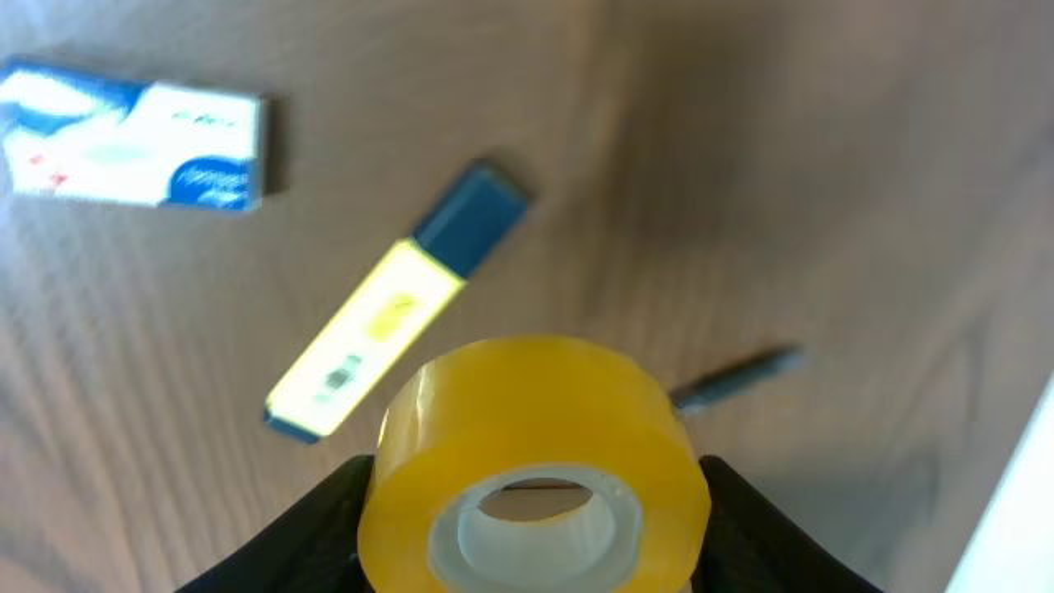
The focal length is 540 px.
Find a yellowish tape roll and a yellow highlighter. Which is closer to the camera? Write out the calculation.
Yellowish tape roll: at (529, 409), depth: about 7.1 cm
Yellow highlighter: at (415, 280), depth: about 17.0 cm
Comparison: 7.1 < 17.0
Closer to the camera: yellowish tape roll
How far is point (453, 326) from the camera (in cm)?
20.0
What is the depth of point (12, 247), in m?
0.148
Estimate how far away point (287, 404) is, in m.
0.177
